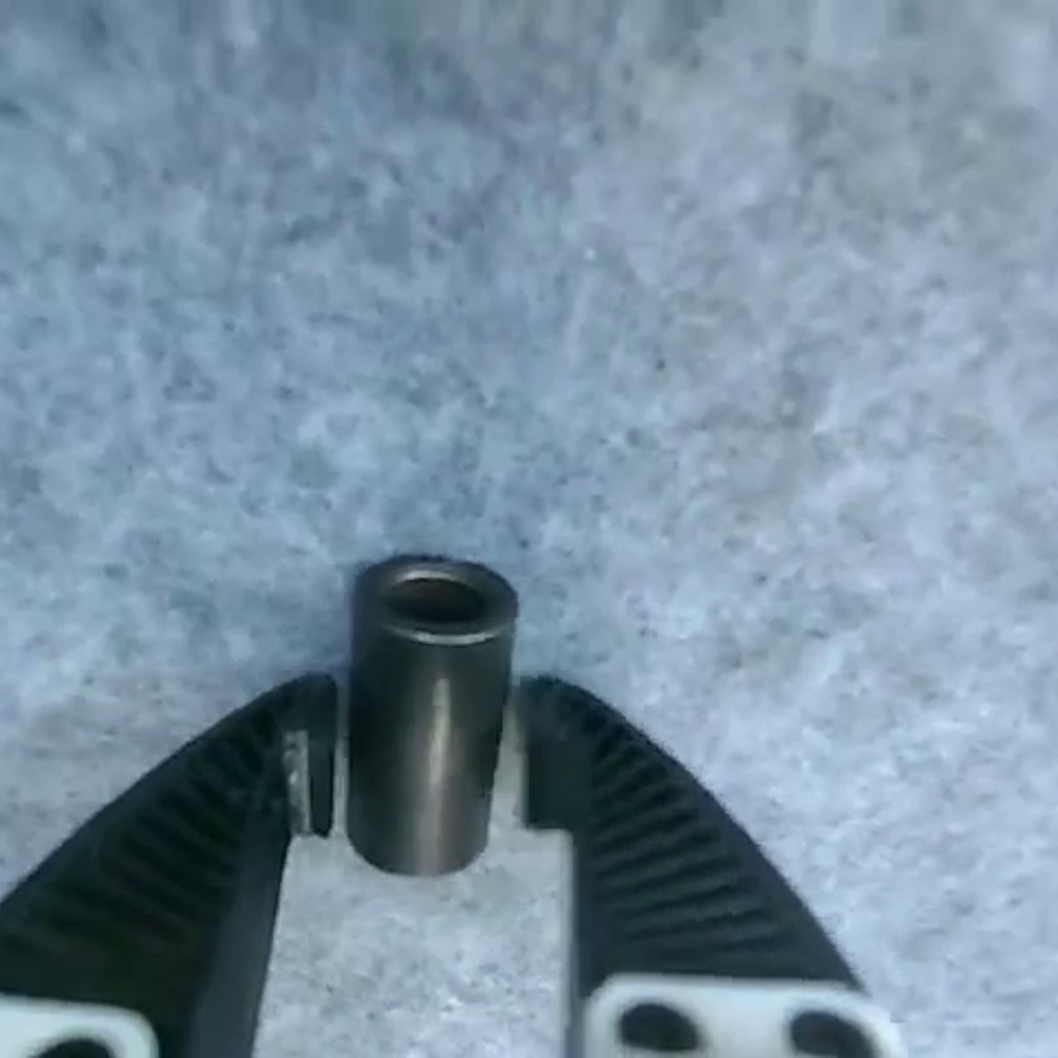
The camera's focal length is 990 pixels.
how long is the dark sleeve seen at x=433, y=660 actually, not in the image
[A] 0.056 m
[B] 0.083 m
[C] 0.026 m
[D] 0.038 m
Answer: [D] 0.038 m
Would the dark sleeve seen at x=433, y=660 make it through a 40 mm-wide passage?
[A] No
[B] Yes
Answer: [B] Yes
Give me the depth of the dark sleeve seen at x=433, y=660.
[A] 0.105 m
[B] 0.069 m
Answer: [A] 0.105 m
